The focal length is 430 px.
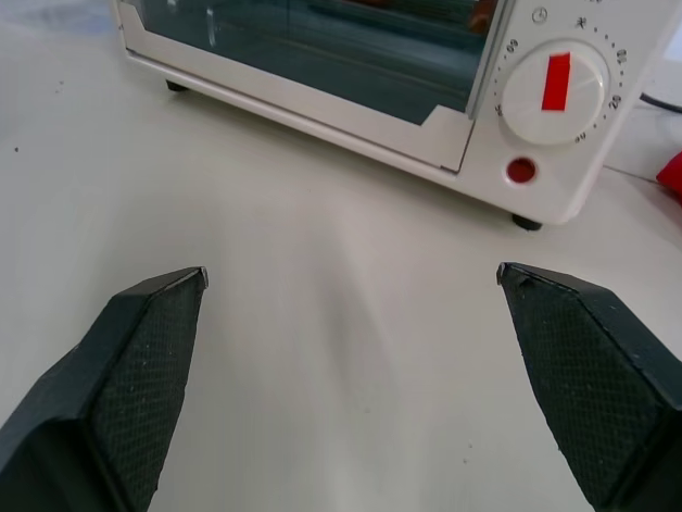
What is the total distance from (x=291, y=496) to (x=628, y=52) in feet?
0.668

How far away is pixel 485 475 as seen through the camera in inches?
5.39

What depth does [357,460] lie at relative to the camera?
0.143m

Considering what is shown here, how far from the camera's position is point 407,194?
0.258 meters

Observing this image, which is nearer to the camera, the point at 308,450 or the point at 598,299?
the point at 598,299

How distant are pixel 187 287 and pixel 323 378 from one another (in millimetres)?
91

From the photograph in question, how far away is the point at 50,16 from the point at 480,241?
1.588 ft

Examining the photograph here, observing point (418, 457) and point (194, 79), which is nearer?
point (418, 457)

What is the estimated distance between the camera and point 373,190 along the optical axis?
0.259m

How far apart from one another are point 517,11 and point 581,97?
0.045 m

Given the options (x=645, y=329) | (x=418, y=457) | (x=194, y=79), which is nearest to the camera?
(x=645, y=329)

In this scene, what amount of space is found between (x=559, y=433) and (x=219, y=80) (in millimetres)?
260

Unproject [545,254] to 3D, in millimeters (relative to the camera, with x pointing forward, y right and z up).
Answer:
(232, 111, 1)

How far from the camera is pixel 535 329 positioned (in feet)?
0.288

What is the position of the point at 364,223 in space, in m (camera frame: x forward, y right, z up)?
(0.238, 0.013, 0.018)

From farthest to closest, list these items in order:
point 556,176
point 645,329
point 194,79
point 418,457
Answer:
point 194,79
point 556,176
point 418,457
point 645,329

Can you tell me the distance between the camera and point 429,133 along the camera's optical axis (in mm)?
219

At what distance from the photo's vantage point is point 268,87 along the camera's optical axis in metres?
0.250

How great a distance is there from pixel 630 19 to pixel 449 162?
3.55 inches

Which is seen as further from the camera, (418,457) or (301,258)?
(301,258)

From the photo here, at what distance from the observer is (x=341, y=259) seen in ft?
0.708

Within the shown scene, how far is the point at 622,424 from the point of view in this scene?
0.063m

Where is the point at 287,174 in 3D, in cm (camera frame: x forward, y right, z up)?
(26.6, -3.3, 5.1)
